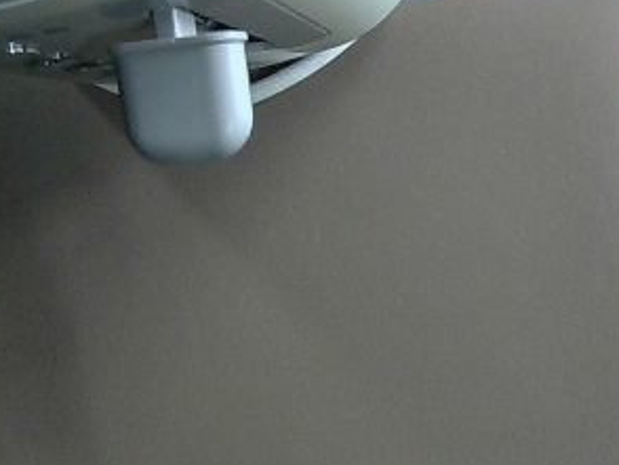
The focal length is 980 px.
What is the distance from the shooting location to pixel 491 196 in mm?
327

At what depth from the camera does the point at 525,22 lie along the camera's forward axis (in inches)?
12.60

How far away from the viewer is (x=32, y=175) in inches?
14.30

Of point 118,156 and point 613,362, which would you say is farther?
point 118,156

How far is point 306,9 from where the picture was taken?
9.49 inches

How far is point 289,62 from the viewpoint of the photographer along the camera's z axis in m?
0.335

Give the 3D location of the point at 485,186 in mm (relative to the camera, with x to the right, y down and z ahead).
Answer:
(59, -16, 327)

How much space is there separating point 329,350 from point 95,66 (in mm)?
131

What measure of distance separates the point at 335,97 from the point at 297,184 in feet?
0.107

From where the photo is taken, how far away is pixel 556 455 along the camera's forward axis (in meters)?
0.329

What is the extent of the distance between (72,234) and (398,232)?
0.382 feet

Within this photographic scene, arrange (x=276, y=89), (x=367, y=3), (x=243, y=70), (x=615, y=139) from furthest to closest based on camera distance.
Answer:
(x=276, y=89) → (x=615, y=139) → (x=367, y=3) → (x=243, y=70)

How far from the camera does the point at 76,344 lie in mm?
365

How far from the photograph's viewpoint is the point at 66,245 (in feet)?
1.189

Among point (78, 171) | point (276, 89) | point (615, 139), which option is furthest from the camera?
point (78, 171)

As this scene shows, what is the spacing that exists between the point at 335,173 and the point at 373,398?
0.260 feet

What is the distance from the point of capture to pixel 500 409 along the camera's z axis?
1.089 feet

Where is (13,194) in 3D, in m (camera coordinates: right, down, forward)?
(-0.104, -0.014, 0.365)

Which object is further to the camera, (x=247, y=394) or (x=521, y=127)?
(x=247, y=394)

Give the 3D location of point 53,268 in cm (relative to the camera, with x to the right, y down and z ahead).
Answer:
(-9.0, 1.3, 36.4)

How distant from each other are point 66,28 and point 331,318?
0.537ft

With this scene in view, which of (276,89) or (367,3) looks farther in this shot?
(276,89)

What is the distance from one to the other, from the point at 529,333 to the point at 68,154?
0.568 feet
